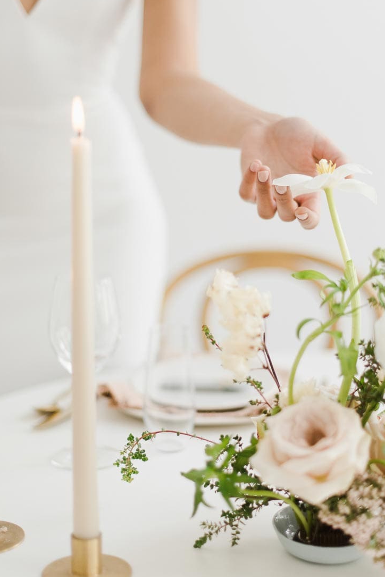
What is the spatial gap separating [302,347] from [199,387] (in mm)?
605

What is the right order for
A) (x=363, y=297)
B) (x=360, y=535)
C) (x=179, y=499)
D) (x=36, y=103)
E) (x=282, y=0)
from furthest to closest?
1. (x=282, y=0)
2. (x=363, y=297)
3. (x=36, y=103)
4. (x=179, y=499)
5. (x=360, y=535)

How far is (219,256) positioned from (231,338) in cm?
154

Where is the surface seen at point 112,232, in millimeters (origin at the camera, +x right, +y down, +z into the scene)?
(-171, -120, 1804)

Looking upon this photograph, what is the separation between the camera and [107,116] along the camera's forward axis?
184cm

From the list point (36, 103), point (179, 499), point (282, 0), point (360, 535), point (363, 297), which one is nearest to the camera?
point (360, 535)

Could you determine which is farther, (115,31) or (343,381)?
(115,31)

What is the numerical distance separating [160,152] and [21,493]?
7.91 ft

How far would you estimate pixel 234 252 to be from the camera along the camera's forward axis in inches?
89.8

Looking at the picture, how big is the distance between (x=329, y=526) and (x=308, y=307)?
2640 mm

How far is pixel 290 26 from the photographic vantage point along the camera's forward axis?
3.16 m

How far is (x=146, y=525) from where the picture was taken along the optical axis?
32.7 inches

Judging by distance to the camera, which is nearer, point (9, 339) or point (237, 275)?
point (9, 339)

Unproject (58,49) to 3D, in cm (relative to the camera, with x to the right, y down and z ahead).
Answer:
(-27, -49, 172)

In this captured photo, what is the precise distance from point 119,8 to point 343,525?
4.45ft

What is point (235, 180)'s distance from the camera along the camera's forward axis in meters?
3.25

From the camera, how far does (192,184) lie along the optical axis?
3.23 metres

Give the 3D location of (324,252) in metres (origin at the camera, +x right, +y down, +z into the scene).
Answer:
(0.51, -0.14, 3.27)

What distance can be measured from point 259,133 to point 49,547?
626mm

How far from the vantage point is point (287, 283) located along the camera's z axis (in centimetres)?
329

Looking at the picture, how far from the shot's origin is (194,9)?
1.61 metres

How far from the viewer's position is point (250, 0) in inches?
123

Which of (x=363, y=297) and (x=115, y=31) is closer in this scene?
(x=115, y=31)
